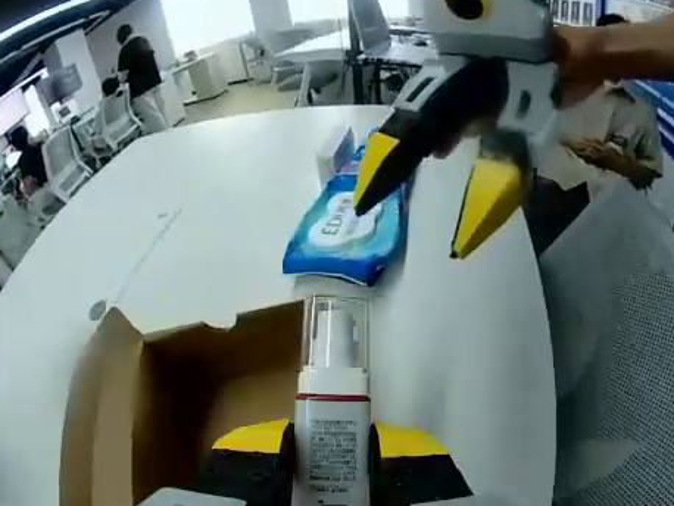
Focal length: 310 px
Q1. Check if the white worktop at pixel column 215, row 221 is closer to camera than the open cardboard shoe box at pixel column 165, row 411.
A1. no

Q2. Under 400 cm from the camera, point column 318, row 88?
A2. yes

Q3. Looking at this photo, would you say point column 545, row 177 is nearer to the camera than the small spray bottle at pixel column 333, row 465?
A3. no

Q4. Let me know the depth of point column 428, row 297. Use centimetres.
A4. Point column 428, row 297 has a depth from the camera of 31.9 cm.

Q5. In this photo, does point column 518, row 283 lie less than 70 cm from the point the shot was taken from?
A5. yes

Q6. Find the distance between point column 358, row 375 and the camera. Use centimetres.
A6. The depth of point column 358, row 375 is 10.4 cm.

